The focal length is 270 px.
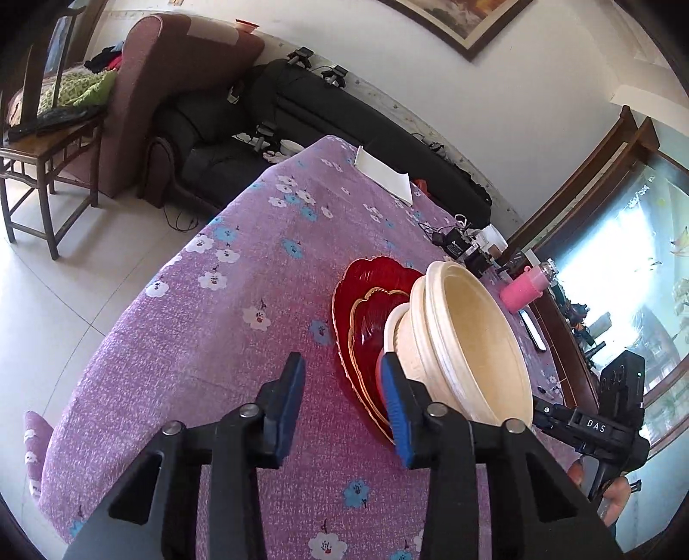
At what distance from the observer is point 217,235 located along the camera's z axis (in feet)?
0.68

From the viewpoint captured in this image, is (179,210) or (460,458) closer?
(460,458)

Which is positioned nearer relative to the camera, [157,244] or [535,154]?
[157,244]

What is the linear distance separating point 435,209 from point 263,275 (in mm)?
654

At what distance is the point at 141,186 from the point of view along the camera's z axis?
3.242 feet

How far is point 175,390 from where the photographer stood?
11.6 centimetres

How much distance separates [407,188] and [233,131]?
974 millimetres

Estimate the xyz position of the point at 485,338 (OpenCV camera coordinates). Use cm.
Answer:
(13.5, 4.6, 22.3)

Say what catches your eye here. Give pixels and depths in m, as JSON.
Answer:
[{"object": "large cream bowl", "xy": [469, 340], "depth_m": 0.223}]

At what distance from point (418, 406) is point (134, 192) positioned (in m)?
1.57

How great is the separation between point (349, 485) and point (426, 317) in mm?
121

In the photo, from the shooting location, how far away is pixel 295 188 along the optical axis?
323 millimetres

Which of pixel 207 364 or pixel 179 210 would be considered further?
pixel 179 210

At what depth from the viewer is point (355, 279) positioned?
0.22 meters

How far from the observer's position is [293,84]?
45.49 inches

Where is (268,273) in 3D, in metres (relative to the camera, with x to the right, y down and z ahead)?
(-0.062, -0.014, 0.212)

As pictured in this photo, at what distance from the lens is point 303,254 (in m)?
0.26

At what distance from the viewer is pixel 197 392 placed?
4.86 inches
